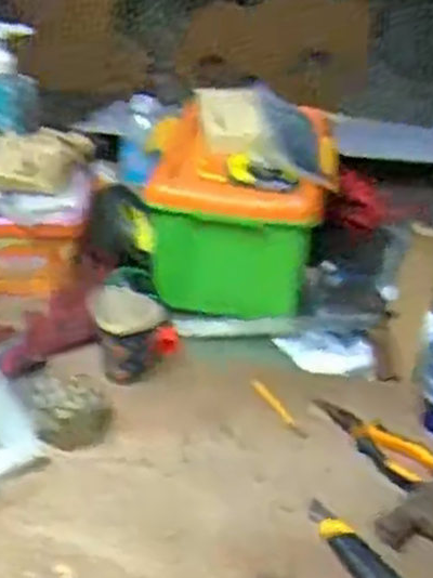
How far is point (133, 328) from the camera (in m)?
0.97
